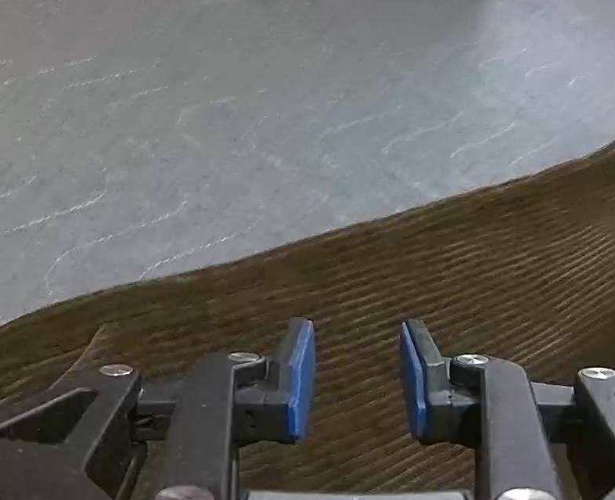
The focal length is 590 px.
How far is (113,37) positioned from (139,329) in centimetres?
30.3

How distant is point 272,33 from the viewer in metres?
0.534

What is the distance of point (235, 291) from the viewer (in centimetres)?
34.4

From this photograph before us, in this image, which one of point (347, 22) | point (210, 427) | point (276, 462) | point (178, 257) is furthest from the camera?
point (347, 22)

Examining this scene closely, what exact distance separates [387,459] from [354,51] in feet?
1.283

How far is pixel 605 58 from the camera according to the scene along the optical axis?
65.4 cm

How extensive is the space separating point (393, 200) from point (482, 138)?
13.0 centimetres

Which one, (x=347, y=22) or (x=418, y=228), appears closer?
(x=418, y=228)

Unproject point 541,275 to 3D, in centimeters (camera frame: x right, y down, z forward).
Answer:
(16.5, 2.1, 39.0)

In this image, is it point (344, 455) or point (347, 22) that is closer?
point (344, 455)

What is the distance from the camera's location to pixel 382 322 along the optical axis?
34.9 centimetres

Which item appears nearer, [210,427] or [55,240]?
[210,427]

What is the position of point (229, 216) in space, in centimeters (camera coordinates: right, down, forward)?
(-5.2, -2.2, 38.8)

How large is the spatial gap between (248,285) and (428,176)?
0.598 ft

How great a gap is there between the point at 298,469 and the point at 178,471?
0.757 ft

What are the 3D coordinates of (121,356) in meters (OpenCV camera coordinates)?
(-0.101, 0.059, 0.302)

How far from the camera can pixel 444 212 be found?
414mm

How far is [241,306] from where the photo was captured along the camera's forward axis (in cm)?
34.0

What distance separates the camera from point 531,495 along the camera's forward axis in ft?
0.205

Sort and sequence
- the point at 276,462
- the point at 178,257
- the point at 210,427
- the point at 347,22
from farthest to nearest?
1. the point at 347,22
2. the point at 178,257
3. the point at 276,462
4. the point at 210,427

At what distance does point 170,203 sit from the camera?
0.385 meters

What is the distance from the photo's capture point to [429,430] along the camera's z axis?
102mm

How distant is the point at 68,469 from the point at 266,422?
41 millimetres
